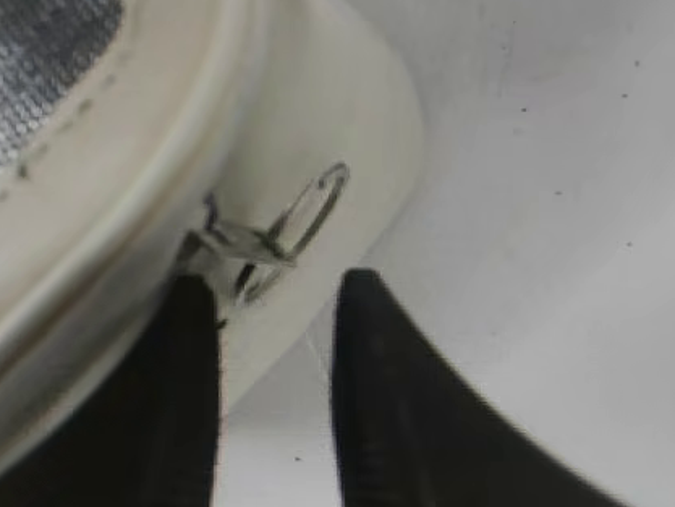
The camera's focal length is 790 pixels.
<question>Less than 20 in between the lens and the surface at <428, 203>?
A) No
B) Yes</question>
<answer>B)</answer>
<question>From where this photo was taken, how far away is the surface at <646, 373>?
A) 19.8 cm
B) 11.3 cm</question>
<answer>A)</answer>
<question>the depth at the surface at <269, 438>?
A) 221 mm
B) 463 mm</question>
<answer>A)</answer>
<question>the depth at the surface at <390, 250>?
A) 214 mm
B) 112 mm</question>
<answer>A)</answer>
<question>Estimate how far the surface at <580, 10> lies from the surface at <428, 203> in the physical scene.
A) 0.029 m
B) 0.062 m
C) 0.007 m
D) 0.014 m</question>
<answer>B)</answer>
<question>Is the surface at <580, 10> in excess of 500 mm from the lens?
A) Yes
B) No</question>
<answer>B)</answer>
